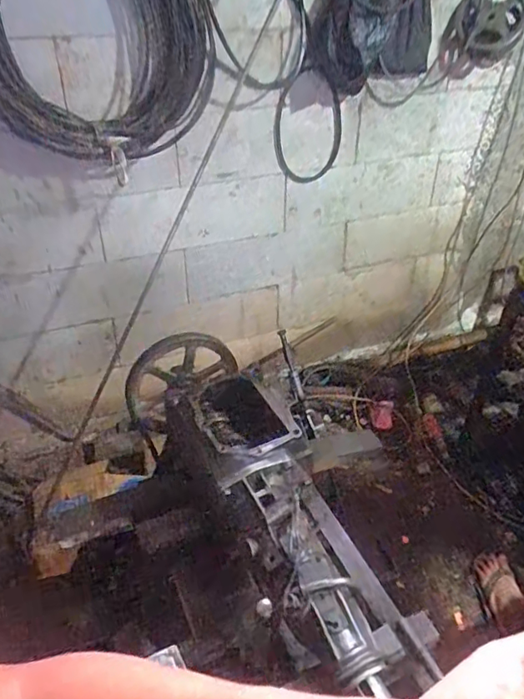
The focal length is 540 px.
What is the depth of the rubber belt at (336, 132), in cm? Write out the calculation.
Edges: (293, 80), (293, 182)
True size ≈ 29.3 cm
Size in the image = 182 - 80 = 102 px
Depth = focal length * true size / size in the image = 540 * 29.3 / 102 = 155.1 cm
